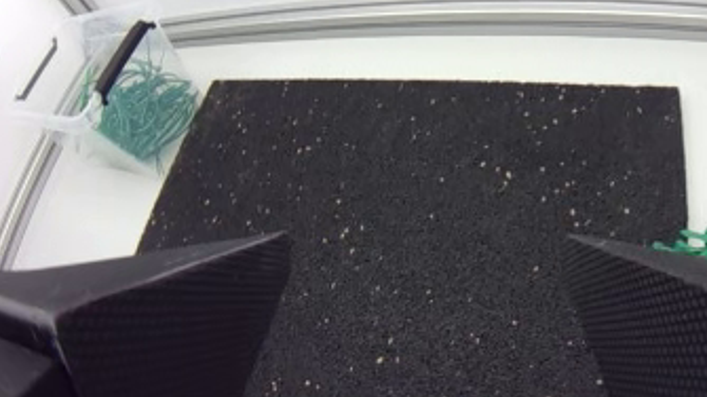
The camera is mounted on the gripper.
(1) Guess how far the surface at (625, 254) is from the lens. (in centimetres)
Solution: around 7.8 centimetres
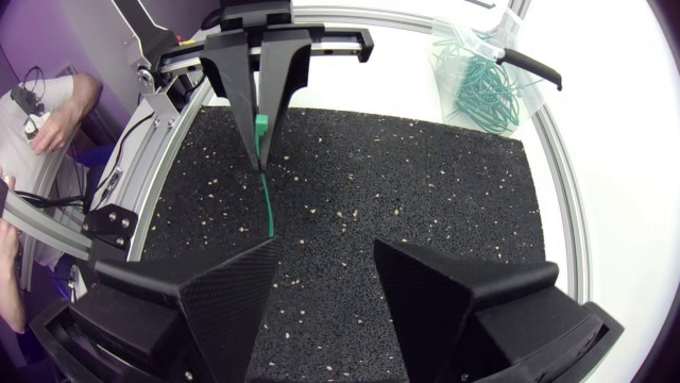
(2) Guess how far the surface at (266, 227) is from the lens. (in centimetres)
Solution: around 27.9 centimetres
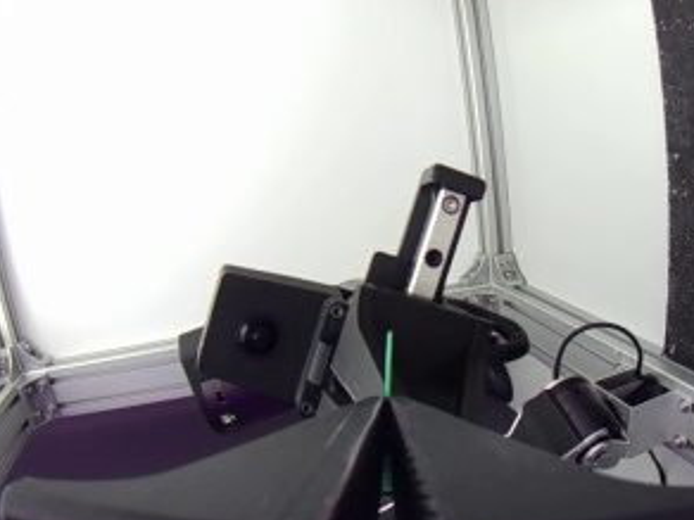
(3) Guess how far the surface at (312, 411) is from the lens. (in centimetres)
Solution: around 20.6 centimetres
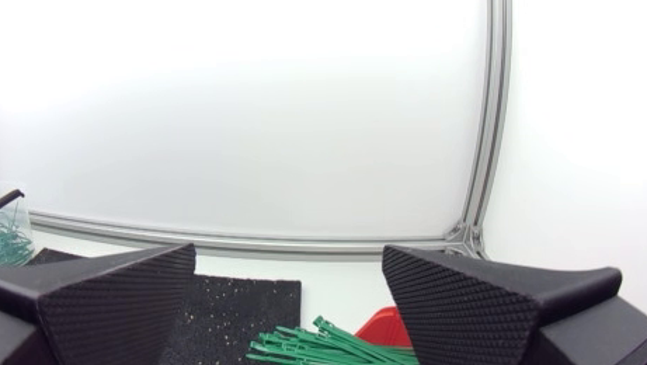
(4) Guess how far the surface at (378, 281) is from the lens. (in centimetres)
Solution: around 59.0 centimetres
